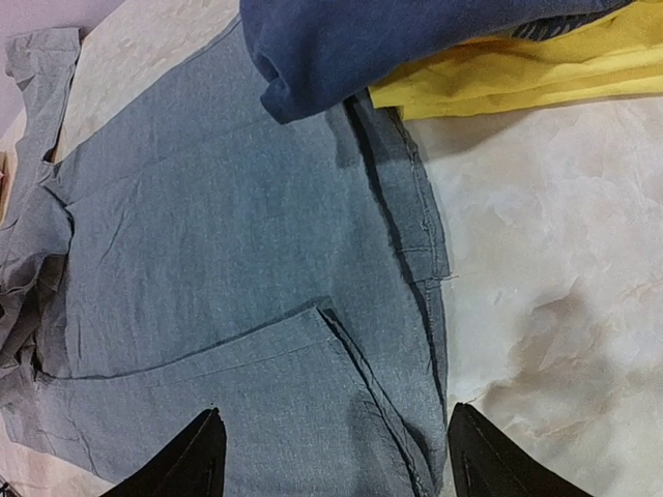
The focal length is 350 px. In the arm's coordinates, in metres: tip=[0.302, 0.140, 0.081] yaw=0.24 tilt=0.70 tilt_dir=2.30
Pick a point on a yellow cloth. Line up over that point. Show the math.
Yellow cloth: at (611, 57)
Where the gripper would land: (389, 383)
Gap right in the image ≈ 0.128 m
Gap up in the image ≈ 0.143 m
Image right, in the arm's axes = (cos(yaw), sin(yaw)) = (cos(0.24), sin(0.24)) = (0.971, 0.238)
Image up, in the arm's axes = (-sin(yaw), cos(yaw)) = (-0.238, 0.971)
Move = gap right × image right + gap up × image up = 0.128 × (0.971, 0.238) + 0.143 × (-0.238, 0.971) = (0.090, 0.169) m
Goal = tip + move = (0.302, 0.140) + (0.090, 0.169) = (0.392, 0.309) m
Length of the move = √(0.090² + 0.169²) = 0.191 m
Already lined up (within 0.02 m)? 0.191 ≥ 0.02, so no
